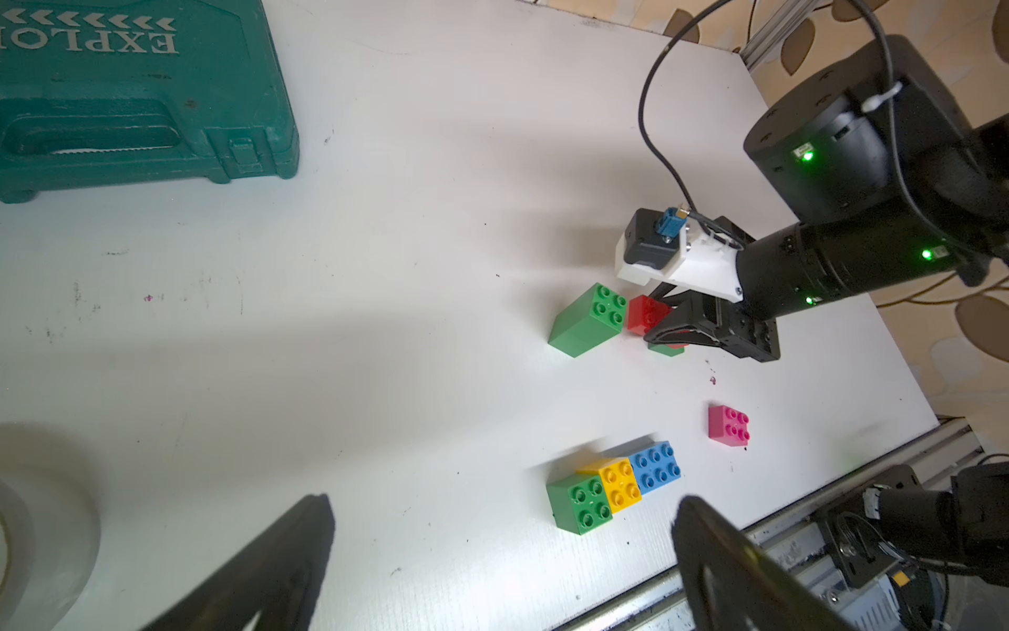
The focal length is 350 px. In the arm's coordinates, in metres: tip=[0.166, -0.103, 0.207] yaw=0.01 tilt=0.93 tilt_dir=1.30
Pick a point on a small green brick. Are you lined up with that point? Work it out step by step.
Small green brick: pixel (660, 349)
Going straight down, the gripper lands at: (413, 492)
Gap right in the image ≈ 0.245 m
Gap up in the image ≈ 0.127 m
Image right, in the arm's axes = (cos(yaw), sin(yaw)) = (cos(0.01), sin(0.01)) = (1.000, 0.010)
Image up, in the arm's axes = (-sin(yaw), cos(yaw)) = (-0.010, 1.000)
Move = gap right × image right + gap up × image up = 0.245 × (1.000, 0.010) + 0.127 × (-0.010, 1.000) = (0.244, 0.129) m
New position = tip + move = (0.166, -0.103) + (0.244, 0.129) = (0.410, 0.026) m
Distance to move = √(0.244² + 0.129²) = 0.276 m
Lined up (within 0.02 m)? 0.276 ≥ 0.02, so no
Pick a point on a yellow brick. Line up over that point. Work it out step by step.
Yellow brick: pixel (615, 469)
Going straight down, the gripper lands at: (413, 492)
Gap right in the image ≈ 0.152 m
Gap up in the image ≈ 0.014 m
Image right, in the arm's axes = (cos(yaw), sin(yaw)) = (cos(0.01), sin(0.01)) = (1.000, 0.010)
Image up, in the arm's axes = (-sin(yaw), cos(yaw)) = (-0.010, 1.000)
Move = gap right × image right + gap up × image up = 0.152 × (1.000, 0.010) + 0.014 × (-0.010, 1.000) = (0.152, 0.016) m
New position = tip + move = (0.166, -0.103) + (0.152, 0.016) = (0.318, -0.087) m
Distance to move = √(0.152² + 0.016²) = 0.153 m
Lined up before the move (within 0.02 m)? 0.153 ≥ 0.02, so no
